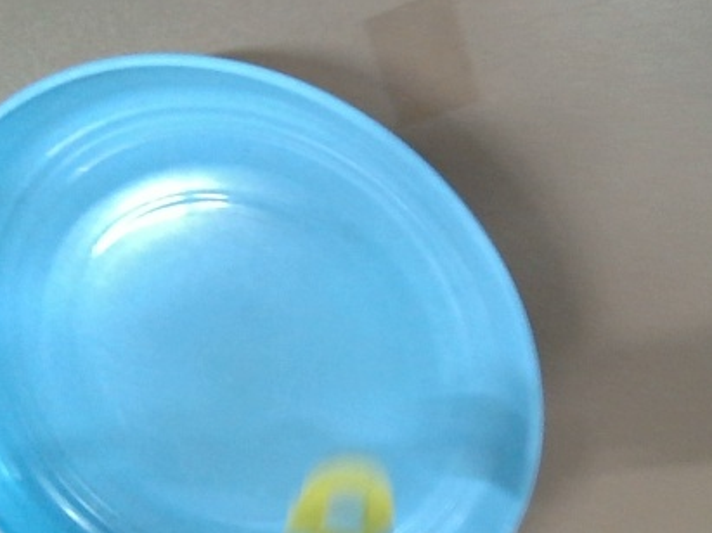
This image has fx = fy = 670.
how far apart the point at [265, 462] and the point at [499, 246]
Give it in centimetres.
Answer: 10.5 cm
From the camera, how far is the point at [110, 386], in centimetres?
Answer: 22.7 cm
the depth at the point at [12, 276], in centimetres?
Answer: 21.7 cm
